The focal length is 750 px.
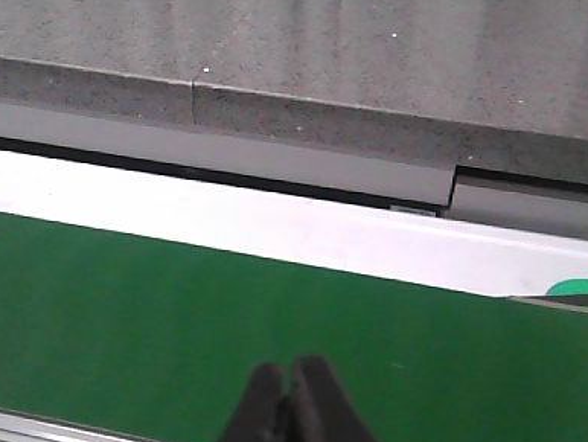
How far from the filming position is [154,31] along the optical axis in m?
0.68

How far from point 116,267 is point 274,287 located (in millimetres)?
96

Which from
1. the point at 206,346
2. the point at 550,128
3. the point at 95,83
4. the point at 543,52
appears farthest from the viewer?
the point at 543,52

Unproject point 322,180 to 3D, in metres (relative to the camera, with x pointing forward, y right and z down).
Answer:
(0.642, 0.024, -0.035)

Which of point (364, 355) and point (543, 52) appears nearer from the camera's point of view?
point (364, 355)

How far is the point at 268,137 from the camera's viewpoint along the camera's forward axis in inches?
24.96

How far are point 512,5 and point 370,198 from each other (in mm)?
312

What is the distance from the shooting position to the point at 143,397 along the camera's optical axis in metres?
0.37

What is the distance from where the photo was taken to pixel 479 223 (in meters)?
0.64

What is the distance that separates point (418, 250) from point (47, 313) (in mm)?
296

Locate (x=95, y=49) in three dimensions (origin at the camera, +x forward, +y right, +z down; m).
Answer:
(0.644, -0.171, -0.148)

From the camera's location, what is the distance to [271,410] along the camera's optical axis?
0.312ft

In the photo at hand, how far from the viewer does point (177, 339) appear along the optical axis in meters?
0.40

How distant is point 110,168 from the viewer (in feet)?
2.20

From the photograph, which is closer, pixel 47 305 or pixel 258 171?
pixel 47 305

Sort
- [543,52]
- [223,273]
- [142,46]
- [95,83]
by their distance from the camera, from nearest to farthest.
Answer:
[223,273], [95,83], [142,46], [543,52]

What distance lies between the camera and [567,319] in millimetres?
433

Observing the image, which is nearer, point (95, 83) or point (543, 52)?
point (95, 83)

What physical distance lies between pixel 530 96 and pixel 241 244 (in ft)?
0.87

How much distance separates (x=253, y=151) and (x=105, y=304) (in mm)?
250

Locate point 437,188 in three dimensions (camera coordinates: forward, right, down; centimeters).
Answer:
(62.8, 12.0, -2.7)

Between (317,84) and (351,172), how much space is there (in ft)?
0.26

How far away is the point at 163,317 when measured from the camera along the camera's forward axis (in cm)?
41.6
